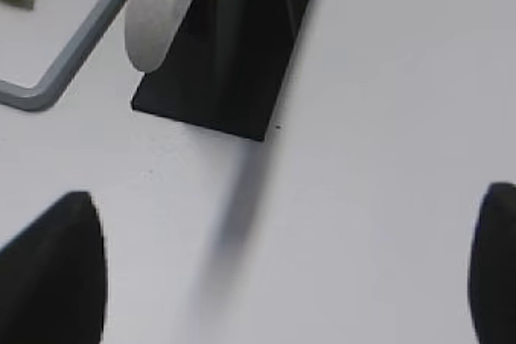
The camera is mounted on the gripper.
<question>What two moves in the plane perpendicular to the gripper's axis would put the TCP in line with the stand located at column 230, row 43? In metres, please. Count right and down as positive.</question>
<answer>-0.030, 0.071</answer>
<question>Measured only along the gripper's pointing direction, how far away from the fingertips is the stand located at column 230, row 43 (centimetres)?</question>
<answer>28.3</answer>
